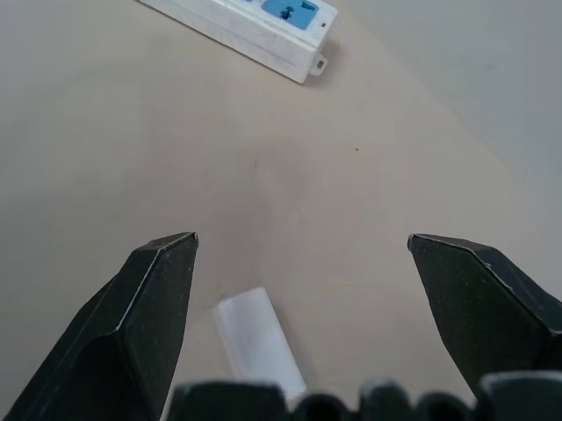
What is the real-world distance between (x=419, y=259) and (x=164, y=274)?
0.224 feet

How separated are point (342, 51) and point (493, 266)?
267mm

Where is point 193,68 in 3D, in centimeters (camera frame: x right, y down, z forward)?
(-5.8, -10.0, 24.3)

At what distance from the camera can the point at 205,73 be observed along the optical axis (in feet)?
0.804

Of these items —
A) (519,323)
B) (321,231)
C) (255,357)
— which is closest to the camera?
(519,323)

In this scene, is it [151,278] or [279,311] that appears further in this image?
[279,311]

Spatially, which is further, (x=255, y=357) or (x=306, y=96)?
(x=306, y=96)

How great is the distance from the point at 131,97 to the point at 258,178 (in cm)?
9.3

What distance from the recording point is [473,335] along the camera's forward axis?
0.073m

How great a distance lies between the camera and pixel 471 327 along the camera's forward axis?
0.074 meters

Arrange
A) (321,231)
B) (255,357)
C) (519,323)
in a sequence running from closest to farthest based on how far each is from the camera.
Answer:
(519,323) → (255,357) → (321,231)

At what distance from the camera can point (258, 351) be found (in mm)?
156

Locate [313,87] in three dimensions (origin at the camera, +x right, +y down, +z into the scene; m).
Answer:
(0.029, -0.095, 0.267)

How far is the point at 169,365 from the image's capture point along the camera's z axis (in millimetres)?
76

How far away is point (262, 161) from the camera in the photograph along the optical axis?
225 mm

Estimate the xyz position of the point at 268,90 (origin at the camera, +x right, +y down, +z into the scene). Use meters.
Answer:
(-0.006, -0.088, 0.254)

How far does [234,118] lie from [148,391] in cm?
19.5

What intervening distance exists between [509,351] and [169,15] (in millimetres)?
273

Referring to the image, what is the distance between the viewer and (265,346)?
158mm

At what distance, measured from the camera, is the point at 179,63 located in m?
0.241

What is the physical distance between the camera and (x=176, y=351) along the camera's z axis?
0.263 ft

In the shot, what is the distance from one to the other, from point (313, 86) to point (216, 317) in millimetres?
187
